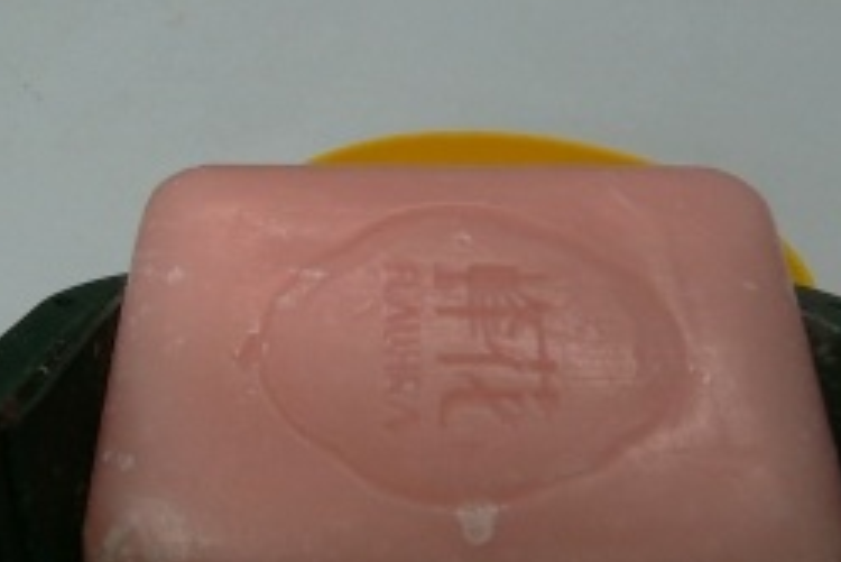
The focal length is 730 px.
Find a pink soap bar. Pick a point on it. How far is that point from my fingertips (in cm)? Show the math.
Where the fingertips would meet: at (436, 331), depth ≈ 11.2 cm
Pink soap bar: at (465, 415), depth ≈ 7.3 cm
Ahead = object depth - fingertip depth = 7.3 - 11.2 = -3.9 cm
Right of the fingertips ≈ 0.0 cm
Down from the fingertips ≈ 0.6 cm
Total distance = √(ahead² + right² + down²) = √((-3.9)² + 0.0² + 0.6²) = 3.9 cm
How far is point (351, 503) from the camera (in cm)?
6.9
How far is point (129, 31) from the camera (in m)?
0.331
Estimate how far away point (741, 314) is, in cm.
7.8
